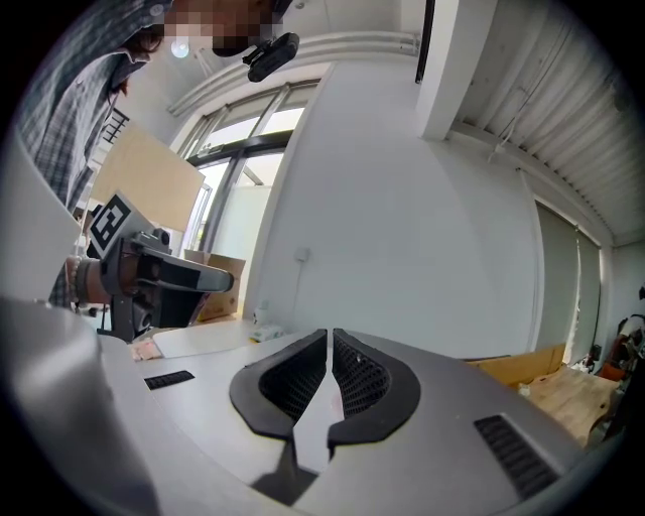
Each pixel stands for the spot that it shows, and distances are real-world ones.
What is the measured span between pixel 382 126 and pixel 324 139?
52.4cm

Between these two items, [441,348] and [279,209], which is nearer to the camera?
[441,348]

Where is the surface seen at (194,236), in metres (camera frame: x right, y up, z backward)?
(-2.701, 0.418, -2.470)

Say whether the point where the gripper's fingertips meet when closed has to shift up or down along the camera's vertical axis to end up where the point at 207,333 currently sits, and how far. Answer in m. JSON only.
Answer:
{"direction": "down", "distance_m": 0.310}

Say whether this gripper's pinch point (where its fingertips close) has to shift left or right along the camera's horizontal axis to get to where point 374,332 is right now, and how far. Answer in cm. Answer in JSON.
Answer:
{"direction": "right", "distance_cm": 28.1}

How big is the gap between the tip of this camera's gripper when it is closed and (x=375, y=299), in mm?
828

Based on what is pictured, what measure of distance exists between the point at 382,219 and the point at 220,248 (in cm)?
168.8

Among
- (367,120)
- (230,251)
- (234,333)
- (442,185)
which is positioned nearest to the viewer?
(234,333)

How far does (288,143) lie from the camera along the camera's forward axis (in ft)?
3.789

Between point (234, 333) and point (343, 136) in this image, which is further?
point (343, 136)

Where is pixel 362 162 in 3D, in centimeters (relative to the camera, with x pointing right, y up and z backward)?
(25.3, 69.7, -100.5)

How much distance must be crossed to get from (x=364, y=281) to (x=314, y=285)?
30.4 cm

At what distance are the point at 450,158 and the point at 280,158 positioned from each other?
1756 millimetres

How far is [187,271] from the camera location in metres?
0.119

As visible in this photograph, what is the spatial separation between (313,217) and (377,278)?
57.3 cm

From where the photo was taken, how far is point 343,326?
866mm

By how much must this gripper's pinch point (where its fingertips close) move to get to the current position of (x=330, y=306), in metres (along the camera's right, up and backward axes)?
(0.019, -0.251, -0.794)

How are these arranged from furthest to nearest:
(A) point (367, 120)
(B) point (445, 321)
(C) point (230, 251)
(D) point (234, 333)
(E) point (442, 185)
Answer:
(C) point (230, 251)
(A) point (367, 120)
(E) point (442, 185)
(B) point (445, 321)
(D) point (234, 333)

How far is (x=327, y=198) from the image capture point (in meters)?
1.012

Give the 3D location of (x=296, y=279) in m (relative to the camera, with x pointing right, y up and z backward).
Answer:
(-0.202, -0.147, -0.967)

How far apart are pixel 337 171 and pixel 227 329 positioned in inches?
48.40

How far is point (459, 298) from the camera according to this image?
0.757m

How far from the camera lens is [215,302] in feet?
2.767

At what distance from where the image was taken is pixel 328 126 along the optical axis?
3.702 ft

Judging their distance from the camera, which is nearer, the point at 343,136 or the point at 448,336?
the point at 448,336

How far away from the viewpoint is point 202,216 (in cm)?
249.2

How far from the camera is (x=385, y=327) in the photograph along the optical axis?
32.34 inches
